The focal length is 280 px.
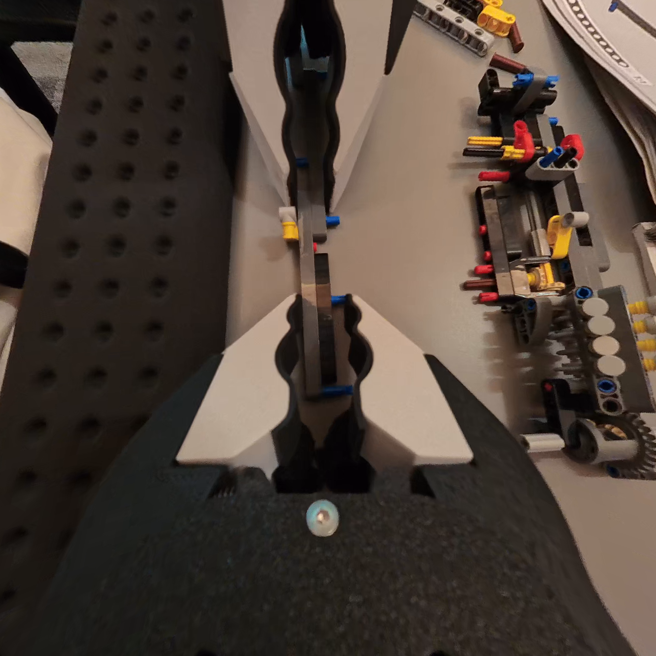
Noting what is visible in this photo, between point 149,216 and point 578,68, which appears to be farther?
point 578,68

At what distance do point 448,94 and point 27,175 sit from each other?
275mm

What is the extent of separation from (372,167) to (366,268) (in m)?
0.067

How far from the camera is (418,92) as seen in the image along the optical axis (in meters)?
0.182

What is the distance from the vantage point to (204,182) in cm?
14.8

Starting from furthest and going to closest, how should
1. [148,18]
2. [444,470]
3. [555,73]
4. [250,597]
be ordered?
[555,73] → [148,18] → [444,470] → [250,597]

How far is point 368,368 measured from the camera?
0.296ft

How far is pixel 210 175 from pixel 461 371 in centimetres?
17.2

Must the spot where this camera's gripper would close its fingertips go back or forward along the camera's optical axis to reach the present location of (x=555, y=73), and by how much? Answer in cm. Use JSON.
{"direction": "forward", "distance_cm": 3.3}

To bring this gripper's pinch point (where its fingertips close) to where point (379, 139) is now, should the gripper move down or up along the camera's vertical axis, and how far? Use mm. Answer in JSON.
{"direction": "up", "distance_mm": 105}

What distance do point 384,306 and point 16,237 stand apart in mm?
218

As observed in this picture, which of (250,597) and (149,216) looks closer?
(250,597)

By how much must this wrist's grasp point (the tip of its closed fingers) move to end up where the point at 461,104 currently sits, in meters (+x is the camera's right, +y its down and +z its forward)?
(0.088, -0.132, 0.028)

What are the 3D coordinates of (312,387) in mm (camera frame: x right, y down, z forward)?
(-8, 30, 140)

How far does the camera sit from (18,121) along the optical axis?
180 millimetres

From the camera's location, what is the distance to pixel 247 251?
0.160 metres

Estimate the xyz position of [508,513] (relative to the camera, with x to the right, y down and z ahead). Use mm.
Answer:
(35, 36, 54)

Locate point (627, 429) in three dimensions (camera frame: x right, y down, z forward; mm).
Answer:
(131, 44, 120)

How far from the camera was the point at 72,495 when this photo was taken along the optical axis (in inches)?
4.54

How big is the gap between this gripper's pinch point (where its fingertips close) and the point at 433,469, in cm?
10.5

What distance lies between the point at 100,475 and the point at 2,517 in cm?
4.1

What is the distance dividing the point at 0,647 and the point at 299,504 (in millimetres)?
158

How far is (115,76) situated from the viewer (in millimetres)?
157

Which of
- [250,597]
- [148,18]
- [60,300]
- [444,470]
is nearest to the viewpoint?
[250,597]

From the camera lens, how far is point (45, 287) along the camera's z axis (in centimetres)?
13.3

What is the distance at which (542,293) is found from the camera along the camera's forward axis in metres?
0.147

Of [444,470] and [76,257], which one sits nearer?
[444,470]
